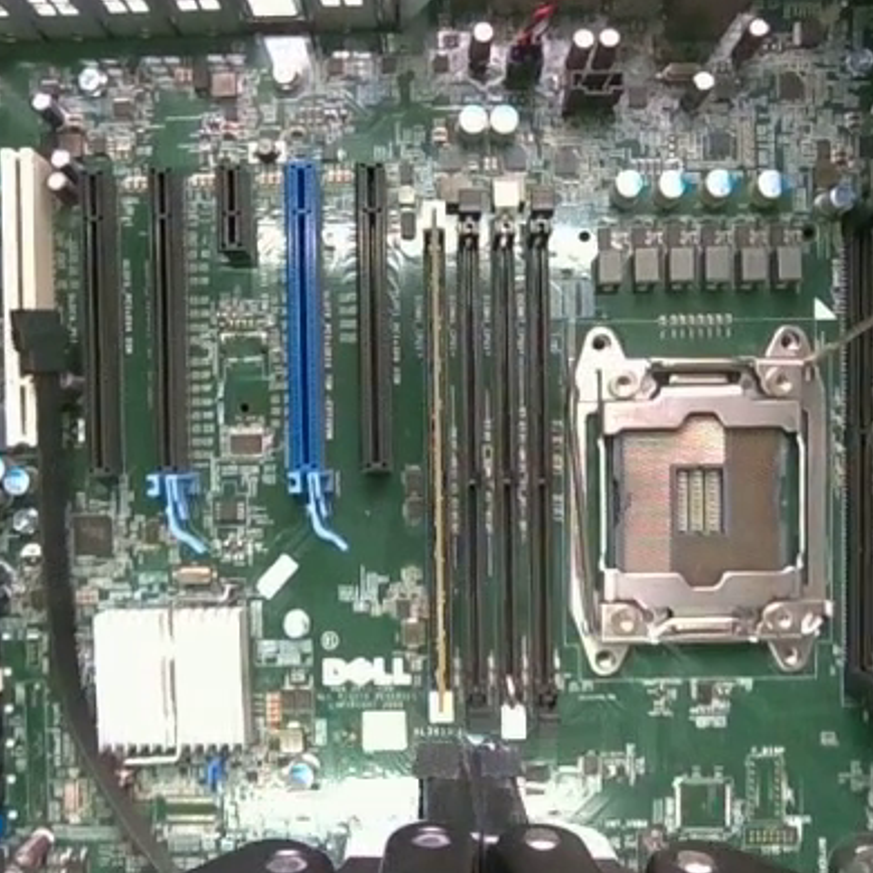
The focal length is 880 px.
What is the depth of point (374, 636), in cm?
26.9
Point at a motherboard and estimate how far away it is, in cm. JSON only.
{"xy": [491, 426], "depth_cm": 26.6}
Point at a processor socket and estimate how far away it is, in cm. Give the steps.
Position in the image: (699, 453)
Edge pixels: (696, 360), (700, 644)
Span in the image = √((700 − 696)² + (644 − 360)²) = 284 px
True span ≈ 8.4 cm
Distance from the camera = focal length × true span ÷ span in the image = 880 × 8.4 ÷ 284 = 26.0 cm
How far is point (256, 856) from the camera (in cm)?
10.1
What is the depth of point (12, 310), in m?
0.24
